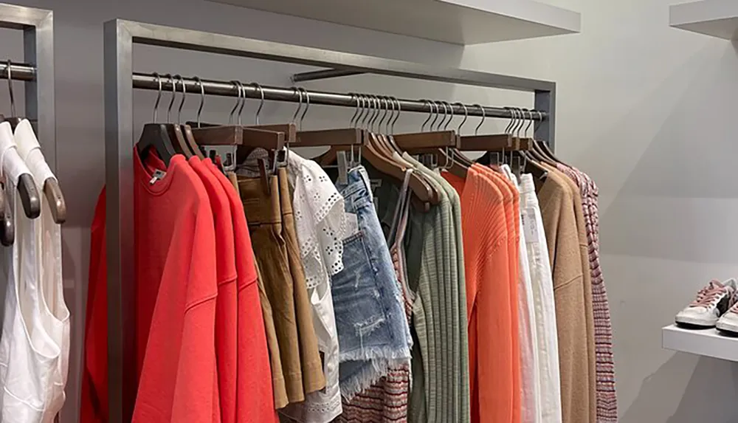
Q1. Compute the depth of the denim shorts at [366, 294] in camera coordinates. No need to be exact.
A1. 222 centimetres.

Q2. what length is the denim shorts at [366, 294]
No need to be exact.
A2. 40 centimetres.

